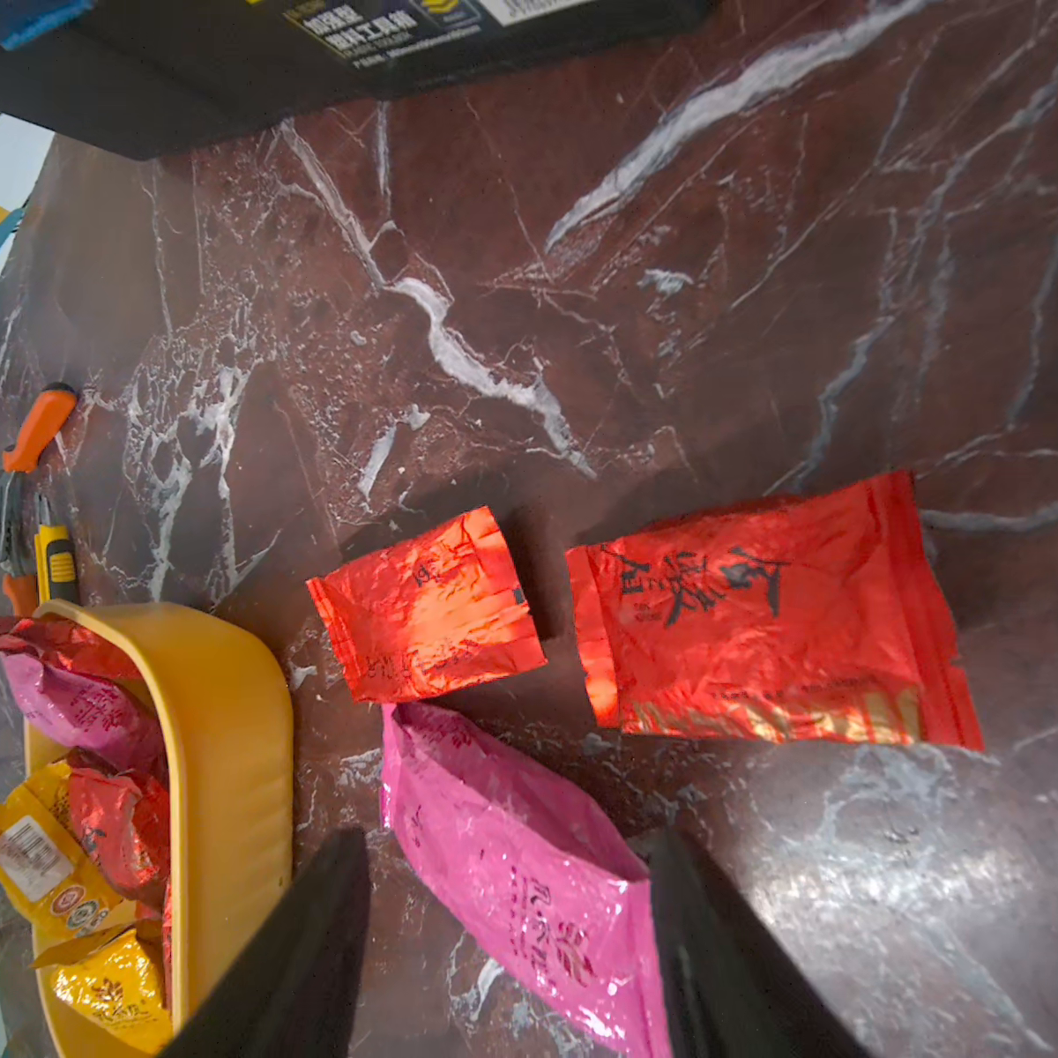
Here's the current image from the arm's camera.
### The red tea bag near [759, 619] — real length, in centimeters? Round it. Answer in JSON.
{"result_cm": 9}

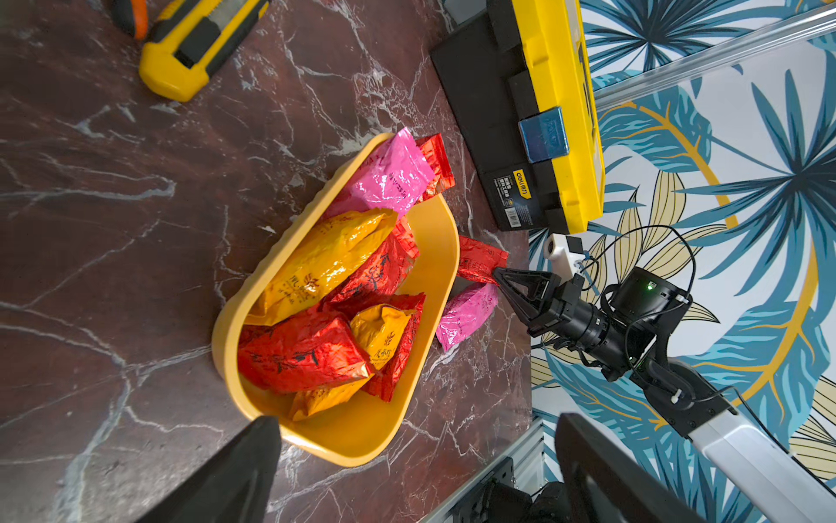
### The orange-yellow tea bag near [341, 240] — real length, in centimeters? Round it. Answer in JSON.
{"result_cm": 10}

